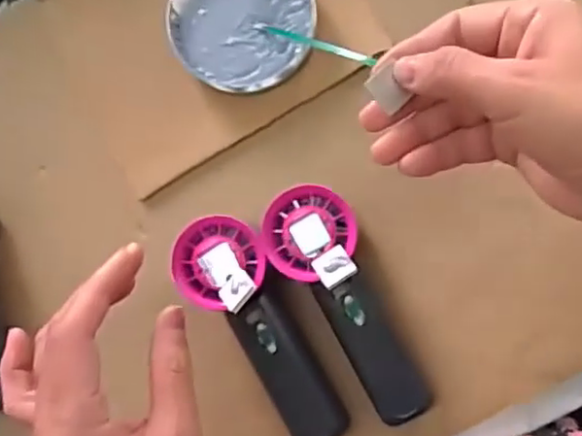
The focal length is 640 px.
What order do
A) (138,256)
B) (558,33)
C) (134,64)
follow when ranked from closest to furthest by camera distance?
(558,33) < (138,256) < (134,64)

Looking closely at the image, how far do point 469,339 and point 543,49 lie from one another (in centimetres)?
19.2

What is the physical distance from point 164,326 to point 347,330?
0.12 m

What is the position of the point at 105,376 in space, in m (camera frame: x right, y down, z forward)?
(-0.119, 0.103, 0.426)

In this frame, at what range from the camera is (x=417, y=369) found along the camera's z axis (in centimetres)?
39.3

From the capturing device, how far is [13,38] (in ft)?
1.59

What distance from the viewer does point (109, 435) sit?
0.29m

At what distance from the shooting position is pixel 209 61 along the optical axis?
1.473 ft

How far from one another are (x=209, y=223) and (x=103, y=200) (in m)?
0.11

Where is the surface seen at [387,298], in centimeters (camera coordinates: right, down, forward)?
(6.3, 5.2, 40.8)

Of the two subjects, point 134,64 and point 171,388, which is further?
point 134,64

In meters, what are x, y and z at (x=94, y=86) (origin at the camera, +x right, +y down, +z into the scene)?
(-0.133, -0.090, 0.461)

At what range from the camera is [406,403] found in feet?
1.27

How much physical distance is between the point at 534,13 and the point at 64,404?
27.0 cm

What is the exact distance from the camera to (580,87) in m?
0.24

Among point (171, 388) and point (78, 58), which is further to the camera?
point (78, 58)

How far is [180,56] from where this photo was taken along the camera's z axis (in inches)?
17.79

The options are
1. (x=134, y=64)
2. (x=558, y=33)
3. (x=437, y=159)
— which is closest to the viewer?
(x=558, y=33)

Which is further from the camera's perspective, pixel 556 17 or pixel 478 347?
pixel 478 347

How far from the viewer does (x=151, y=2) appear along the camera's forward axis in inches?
18.33

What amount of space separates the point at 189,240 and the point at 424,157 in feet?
0.52

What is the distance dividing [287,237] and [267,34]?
0.15 meters

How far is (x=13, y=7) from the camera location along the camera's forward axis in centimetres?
50.0
